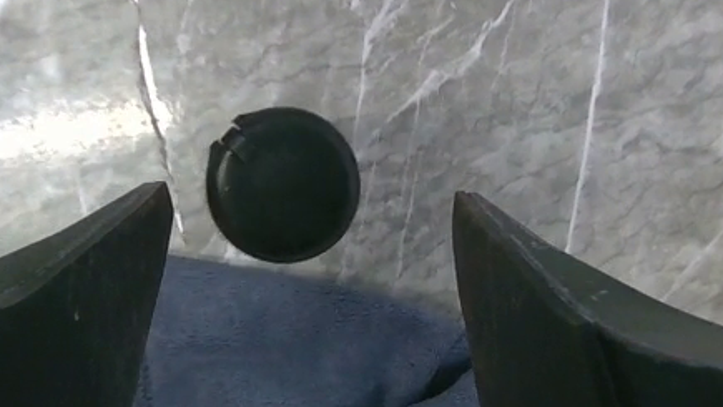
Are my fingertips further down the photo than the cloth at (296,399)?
no

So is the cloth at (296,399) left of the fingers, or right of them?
left

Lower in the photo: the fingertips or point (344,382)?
point (344,382)

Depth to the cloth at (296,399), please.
26.3 cm

